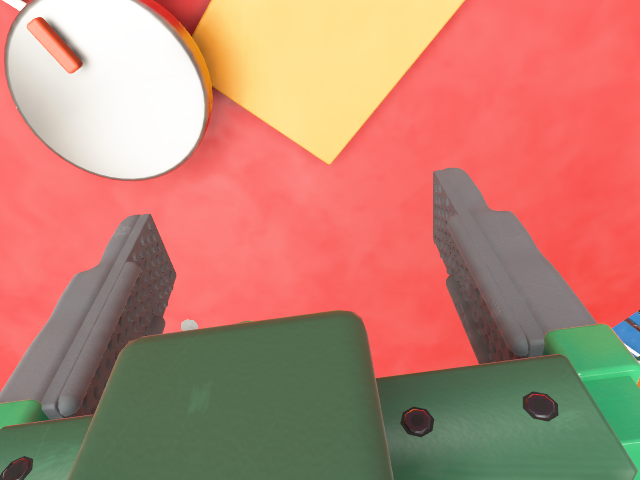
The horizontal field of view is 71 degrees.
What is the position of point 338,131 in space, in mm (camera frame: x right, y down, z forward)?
(13, -74, 309)

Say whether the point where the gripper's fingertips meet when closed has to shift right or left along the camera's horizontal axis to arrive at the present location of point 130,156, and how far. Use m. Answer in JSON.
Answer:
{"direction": "left", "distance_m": 0.107}

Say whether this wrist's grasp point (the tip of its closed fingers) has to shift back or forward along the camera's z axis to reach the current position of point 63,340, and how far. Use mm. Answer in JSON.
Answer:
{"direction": "back", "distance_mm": 53}

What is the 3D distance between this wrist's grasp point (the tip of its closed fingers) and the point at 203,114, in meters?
0.137

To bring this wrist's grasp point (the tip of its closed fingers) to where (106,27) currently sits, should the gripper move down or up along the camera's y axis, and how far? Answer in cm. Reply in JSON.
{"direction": "up", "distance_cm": 10.5}

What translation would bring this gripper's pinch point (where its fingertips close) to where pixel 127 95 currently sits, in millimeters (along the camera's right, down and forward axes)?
(-100, -76, 95)

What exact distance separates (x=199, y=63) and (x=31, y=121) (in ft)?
0.342

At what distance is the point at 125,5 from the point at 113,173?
0.098 metres

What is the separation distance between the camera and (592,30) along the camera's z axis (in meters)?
0.286

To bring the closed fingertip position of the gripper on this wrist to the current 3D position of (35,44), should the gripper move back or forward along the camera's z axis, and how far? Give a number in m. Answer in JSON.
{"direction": "forward", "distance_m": 0.078}

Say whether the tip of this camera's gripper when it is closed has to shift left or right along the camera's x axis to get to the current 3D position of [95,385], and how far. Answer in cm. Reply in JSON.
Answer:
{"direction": "left", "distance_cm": 4.5}

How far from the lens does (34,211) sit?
1.130 feet

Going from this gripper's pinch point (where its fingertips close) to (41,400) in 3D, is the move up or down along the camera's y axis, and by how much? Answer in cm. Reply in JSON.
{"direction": "down", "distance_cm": 3.8}

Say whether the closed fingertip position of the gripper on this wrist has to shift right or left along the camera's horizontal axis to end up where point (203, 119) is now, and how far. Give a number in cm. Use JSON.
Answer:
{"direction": "left", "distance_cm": 6.0}

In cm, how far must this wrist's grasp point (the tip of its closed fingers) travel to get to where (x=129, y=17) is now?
15.8

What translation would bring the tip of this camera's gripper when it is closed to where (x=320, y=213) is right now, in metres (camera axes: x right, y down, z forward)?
(0.008, -0.016, 0.198)

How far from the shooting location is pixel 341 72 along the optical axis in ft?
0.940

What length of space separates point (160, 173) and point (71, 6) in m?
0.097

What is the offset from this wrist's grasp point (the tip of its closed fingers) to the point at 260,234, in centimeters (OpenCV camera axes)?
(-4.0, 0.1, 20.7)

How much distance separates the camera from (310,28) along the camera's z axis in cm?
27.1
